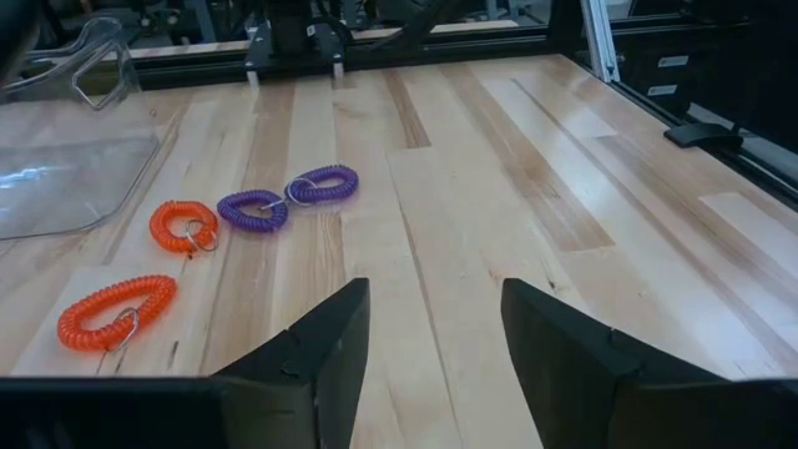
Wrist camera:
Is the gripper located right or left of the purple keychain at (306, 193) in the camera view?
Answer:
right
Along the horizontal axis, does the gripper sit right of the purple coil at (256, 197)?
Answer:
yes
